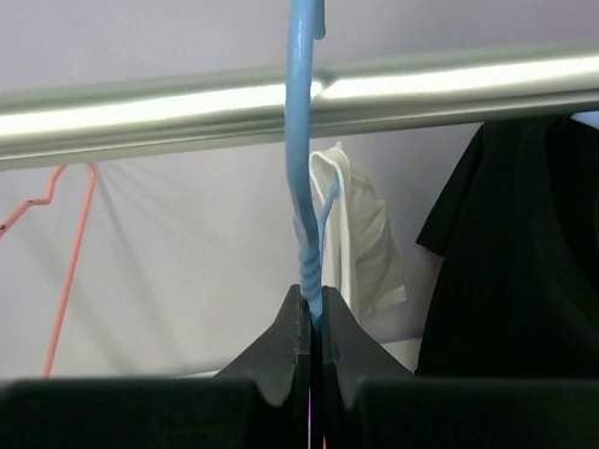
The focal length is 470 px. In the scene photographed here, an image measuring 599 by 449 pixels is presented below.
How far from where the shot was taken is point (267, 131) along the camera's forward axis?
0.407 ft

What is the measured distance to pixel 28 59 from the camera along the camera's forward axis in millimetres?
323

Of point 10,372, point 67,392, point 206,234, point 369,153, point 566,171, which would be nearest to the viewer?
point 67,392

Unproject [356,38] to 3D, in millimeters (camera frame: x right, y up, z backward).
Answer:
(42, 135, -342)

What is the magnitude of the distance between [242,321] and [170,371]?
0.153 meters

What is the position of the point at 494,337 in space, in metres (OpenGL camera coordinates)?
(0.156, -0.090, -0.365)

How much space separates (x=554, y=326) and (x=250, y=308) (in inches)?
13.91

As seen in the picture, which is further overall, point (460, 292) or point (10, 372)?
point (10, 372)

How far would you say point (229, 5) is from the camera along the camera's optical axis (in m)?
0.314

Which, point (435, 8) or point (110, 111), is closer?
point (110, 111)

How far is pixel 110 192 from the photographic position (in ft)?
1.359

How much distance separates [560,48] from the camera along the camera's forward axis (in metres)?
0.120

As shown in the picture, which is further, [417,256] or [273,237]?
[417,256]

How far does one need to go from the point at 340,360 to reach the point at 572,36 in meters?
0.383

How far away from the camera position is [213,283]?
522 mm

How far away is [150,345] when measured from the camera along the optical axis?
0.600m

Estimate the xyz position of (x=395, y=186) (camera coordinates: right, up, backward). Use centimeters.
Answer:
(9.3, 3.7, -44.8)

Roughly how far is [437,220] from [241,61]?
0.244 m

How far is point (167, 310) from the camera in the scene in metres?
0.550

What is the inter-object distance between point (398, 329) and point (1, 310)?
0.476m

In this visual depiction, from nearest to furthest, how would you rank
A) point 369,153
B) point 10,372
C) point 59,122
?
point 59,122, point 369,153, point 10,372

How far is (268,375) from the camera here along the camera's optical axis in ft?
0.256

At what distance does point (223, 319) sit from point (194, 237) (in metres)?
0.149
